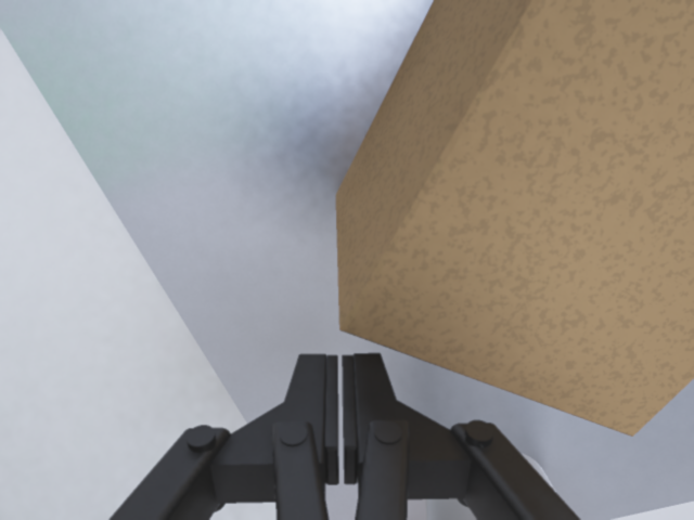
| distance camera to the point at <112, 233> | 15.7 cm |
| the box at <534, 204> range from camera | 8.3 cm |
| true distance the box at <534, 204> to the point at <655, 465> | 19.2 cm |
| distance from camera to the point at <87, 56> | 13.1 cm |
| camera-to-point at <580, 31> distance | 7.1 cm |
| the point at <52, 250> z-depth | 15.9 cm |
| more distant of the point at <655, 465> / the point at <111, 198> | The point at <655, 465> |
| estimated depth of the point at <143, 142> | 14.3 cm |
